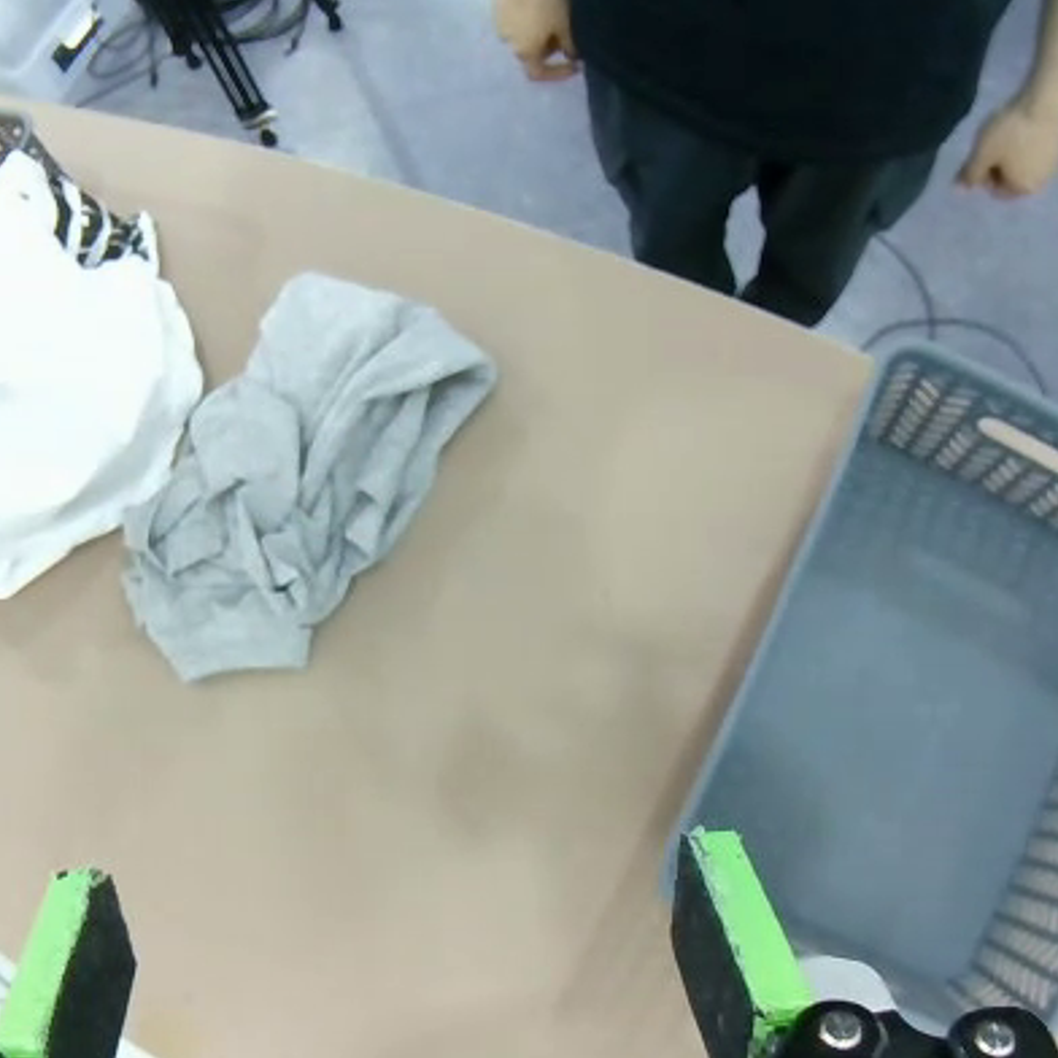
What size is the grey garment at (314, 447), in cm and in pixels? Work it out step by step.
Real size ≈ 26.3 cm
Edge pixels: (166, 654), (417, 306)
Apparent size = √((417 - 166)² + (654 - 306)²) = 429 px
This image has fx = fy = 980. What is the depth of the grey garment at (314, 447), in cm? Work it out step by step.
Distance = focal length × real size / apparent size = 980 × 26.3 / 429 = 60.1 cm
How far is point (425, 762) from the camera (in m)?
0.576
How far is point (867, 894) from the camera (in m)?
0.521
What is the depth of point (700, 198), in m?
0.839
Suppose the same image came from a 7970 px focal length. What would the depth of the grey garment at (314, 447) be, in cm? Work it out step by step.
Distance = focal length × real size / apparent size = 7970 × 26.3 / 429 = 488.6 cm
